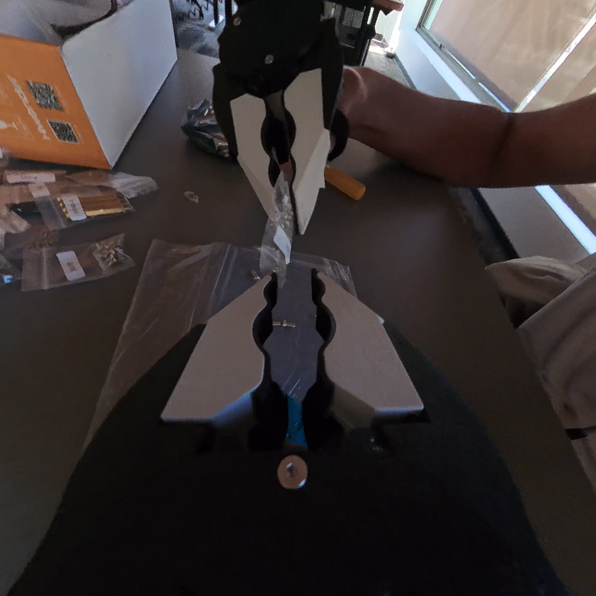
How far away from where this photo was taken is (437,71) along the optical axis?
2746mm

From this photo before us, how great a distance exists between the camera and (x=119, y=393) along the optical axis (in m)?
0.145

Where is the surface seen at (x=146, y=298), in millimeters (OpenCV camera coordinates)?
(-109, 1, 179)

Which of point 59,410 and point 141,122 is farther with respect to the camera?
point 141,122

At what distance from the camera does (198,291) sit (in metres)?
0.190

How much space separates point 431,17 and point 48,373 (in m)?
5.465

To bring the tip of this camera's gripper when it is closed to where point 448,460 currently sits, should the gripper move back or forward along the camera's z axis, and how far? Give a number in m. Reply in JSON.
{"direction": "back", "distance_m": 0.097}

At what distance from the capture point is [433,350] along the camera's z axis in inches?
8.03

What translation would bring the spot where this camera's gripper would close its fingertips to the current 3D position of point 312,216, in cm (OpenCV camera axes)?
(1.6, -7.2, 11.2)

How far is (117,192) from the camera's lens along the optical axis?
223mm

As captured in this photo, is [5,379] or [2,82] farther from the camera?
[2,82]

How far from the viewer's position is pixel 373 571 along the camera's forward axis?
1.51 inches

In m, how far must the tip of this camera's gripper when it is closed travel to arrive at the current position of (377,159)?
0.304

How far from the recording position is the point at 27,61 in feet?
0.563

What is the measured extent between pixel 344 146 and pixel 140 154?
21.8 cm

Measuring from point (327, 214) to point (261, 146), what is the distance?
121 mm

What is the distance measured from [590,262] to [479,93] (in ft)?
8.559

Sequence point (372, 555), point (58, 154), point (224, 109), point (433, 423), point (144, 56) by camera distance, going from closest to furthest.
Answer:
point (372, 555), point (433, 423), point (224, 109), point (58, 154), point (144, 56)

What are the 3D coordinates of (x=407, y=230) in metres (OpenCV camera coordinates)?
(0.125, -0.077, 0.285)

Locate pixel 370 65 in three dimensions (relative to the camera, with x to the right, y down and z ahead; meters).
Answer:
(1.007, -3.210, 3.460)

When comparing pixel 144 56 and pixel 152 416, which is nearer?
pixel 152 416

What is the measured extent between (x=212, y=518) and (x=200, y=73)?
0.557 meters

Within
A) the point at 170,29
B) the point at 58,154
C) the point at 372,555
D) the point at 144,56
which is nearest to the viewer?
the point at 372,555

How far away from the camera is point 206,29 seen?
9.196ft

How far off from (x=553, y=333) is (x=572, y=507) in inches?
9.44

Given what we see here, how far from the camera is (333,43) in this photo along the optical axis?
15.6 centimetres

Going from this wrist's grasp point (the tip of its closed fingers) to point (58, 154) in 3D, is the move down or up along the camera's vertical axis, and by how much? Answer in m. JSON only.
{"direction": "up", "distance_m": 0.114}
